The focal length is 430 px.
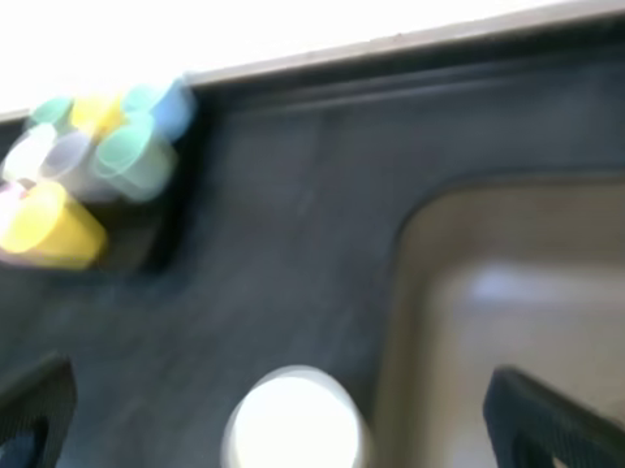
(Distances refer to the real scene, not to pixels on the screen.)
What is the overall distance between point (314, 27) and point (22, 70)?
47.0 cm

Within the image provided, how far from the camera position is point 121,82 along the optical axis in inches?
19.76

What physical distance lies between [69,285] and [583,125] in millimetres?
561

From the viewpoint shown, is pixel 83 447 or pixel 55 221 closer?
pixel 83 447

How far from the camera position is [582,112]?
1.309 feet

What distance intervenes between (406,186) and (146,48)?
1.284 feet

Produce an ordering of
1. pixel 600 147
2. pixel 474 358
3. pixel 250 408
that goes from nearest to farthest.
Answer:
pixel 250 408 → pixel 474 358 → pixel 600 147

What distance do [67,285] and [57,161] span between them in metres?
0.147

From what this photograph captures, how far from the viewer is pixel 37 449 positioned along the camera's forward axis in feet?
0.266

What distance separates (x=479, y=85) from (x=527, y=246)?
177 mm

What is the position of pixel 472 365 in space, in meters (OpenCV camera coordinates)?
(0.121, 0.101, 0.331)

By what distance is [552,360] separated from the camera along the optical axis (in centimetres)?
31.9

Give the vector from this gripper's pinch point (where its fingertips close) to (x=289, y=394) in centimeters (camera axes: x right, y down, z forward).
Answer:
(-0.8, 6.7, 16.2)

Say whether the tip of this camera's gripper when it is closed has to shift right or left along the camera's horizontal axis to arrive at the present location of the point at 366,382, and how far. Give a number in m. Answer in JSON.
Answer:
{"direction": "right", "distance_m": 0.048}

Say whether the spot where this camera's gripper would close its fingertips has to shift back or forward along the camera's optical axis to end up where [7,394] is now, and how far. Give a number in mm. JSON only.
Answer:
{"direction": "back", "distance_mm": 26}

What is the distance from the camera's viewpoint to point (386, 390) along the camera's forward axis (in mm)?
326

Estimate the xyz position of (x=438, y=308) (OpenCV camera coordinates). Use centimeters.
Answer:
(10.7, 6.4, 37.3)

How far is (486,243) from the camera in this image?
0.395 metres

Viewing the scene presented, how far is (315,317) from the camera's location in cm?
37.5

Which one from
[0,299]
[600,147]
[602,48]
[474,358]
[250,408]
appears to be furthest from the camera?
[0,299]

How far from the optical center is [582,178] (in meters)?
0.372

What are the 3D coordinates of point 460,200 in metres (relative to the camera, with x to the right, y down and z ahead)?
(0.136, -0.031, 0.403)

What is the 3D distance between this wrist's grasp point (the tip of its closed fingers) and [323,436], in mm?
168

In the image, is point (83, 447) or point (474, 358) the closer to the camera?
point (474, 358)

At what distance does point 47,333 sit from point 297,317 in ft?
0.993

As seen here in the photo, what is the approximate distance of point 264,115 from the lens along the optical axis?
20.79 inches
